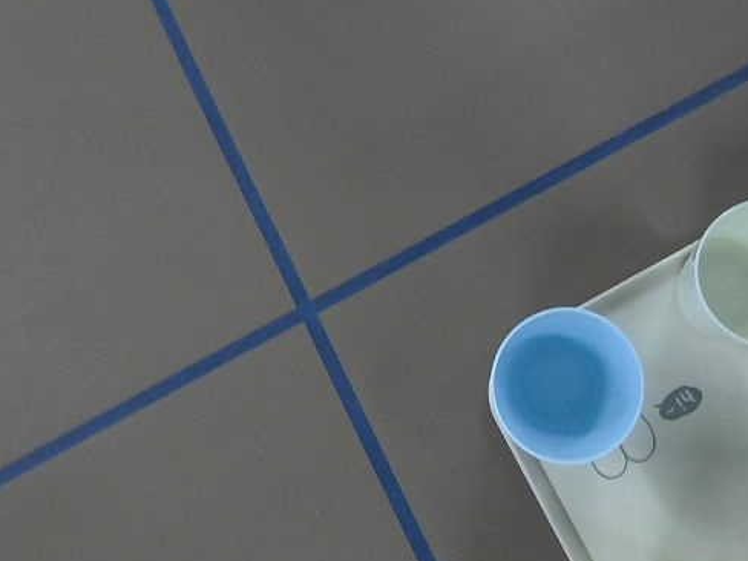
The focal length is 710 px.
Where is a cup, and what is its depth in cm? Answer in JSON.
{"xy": [566, 374], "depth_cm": 44.0}
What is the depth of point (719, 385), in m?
0.436
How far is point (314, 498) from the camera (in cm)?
43.8
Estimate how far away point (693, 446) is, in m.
0.430
